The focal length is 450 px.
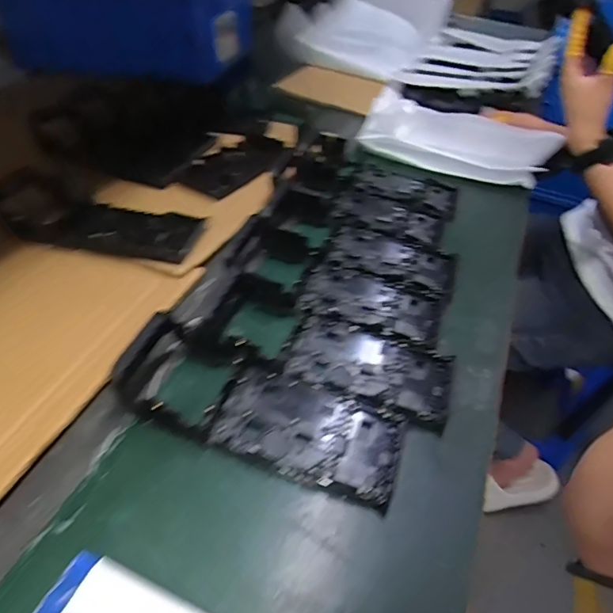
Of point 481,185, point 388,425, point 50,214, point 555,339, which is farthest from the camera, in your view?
point 555,339

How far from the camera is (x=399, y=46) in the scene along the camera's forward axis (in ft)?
3.570

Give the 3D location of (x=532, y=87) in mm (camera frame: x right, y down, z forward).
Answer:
(495, -479, 990)

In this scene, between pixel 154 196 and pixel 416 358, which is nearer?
pixel 416 358

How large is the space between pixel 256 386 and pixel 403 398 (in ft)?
0.402

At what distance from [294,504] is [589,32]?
2.326 ft

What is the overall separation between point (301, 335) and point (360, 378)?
0.216 feet

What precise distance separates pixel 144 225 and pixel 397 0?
3.179 ft

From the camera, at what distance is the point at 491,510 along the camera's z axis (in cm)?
100.4

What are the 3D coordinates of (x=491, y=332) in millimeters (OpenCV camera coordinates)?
(183, 25, 447)

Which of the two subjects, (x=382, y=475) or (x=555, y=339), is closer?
(x=382, y=475)

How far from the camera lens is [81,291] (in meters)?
0.452

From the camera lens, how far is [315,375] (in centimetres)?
38.2

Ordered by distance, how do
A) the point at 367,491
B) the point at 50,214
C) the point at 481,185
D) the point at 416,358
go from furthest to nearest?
the point at 481,185, the point at 50,214, the point at 416,358, the point at 367,491

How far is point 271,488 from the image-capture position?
32.2 cm

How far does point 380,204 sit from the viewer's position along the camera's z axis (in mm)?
592

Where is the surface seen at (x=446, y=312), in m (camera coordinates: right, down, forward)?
(0.141, 0.006, 0.455)

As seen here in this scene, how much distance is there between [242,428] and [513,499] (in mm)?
920

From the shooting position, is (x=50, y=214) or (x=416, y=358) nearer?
(x=416, y=358)

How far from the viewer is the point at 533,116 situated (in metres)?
0.789

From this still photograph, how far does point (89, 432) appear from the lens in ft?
1.106

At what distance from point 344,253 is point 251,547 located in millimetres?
312

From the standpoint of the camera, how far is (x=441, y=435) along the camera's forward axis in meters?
0.363
